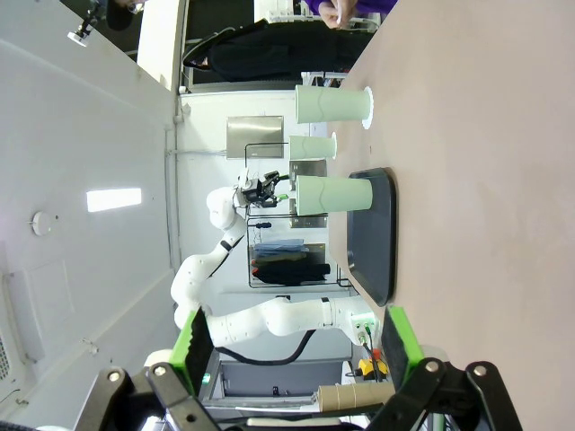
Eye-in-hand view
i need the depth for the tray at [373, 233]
0.66 m
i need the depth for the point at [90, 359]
2.13 m
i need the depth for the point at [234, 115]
4.23 m
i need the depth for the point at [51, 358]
1.64 m
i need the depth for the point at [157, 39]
3.48 m
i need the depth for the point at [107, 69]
2.29 m
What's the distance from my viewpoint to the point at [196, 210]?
4.38 m
